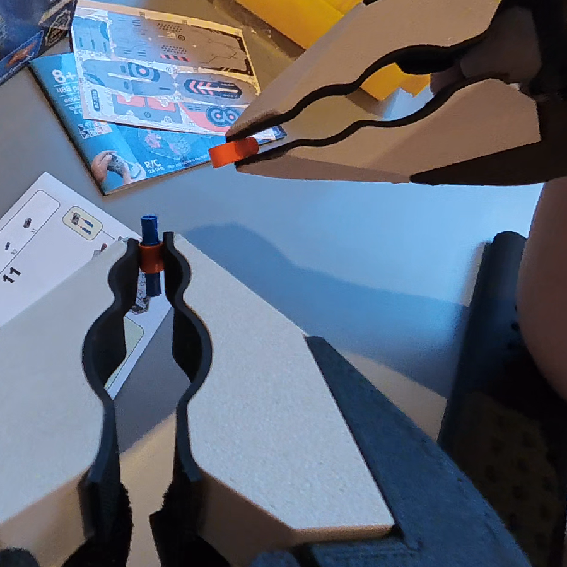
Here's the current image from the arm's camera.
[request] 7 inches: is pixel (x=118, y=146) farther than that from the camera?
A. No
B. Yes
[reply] B
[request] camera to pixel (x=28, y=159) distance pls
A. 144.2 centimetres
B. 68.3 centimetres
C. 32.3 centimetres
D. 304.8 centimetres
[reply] C
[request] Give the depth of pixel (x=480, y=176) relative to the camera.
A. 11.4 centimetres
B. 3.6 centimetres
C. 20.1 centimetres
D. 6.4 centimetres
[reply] C
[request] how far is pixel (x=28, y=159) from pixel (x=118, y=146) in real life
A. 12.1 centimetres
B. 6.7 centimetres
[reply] B
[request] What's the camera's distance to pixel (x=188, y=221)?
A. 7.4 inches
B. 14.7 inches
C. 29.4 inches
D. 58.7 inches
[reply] B
